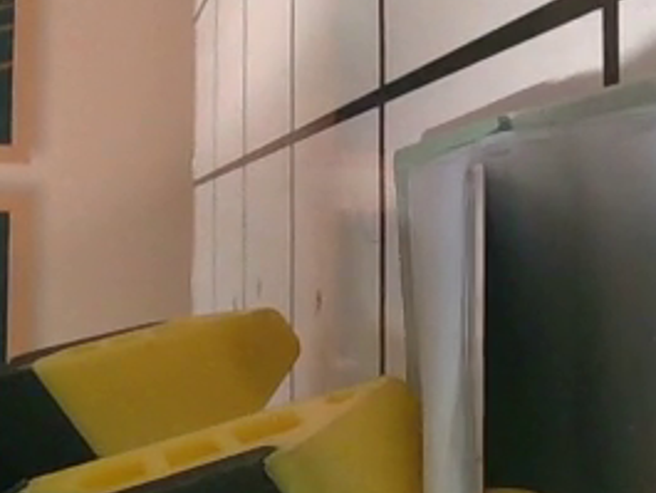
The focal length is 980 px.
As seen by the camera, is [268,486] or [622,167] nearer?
[622,167]

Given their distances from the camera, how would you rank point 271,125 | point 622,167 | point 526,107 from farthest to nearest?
point 271,125 → point 526,107 → point 622,167

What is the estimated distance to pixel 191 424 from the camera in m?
0.255

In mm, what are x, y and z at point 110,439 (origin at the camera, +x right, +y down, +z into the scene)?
(-52, 47, 250)

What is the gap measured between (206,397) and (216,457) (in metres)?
0.109

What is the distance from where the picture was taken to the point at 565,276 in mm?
114

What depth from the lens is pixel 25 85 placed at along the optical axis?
655 mm

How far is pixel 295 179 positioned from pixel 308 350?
0.175ft

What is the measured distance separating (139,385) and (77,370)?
0.050ft

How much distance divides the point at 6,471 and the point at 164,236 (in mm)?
431

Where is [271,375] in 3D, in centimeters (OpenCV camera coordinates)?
(-1.4, 3.3, 26.1)

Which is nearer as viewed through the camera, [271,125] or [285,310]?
[285,310]

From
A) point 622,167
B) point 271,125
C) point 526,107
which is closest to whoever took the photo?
point 622,167

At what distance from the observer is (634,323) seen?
3.87 inches

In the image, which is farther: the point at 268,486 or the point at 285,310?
the point at 285,310

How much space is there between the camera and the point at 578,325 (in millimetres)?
111

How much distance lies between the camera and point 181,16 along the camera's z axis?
2.173 ft

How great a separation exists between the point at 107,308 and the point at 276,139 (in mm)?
356

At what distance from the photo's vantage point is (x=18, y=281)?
2.154 feet

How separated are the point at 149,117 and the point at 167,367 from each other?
1.415 ft

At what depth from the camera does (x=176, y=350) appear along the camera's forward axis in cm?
25.6

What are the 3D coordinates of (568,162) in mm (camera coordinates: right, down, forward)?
(28, -10, 113)

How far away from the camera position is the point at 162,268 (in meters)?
0.666
